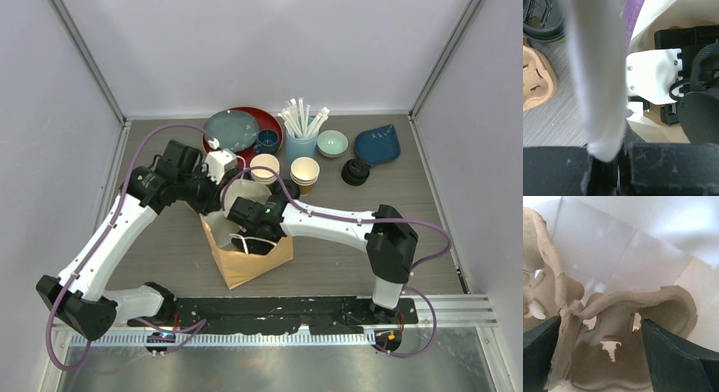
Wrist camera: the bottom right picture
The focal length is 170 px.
How far left/right must the TCP travel to sit in line with the grey pulp cup carrier located at (x=617, y=346)? In centimeters, please. Digits only. Positive means right.
=> 1.4
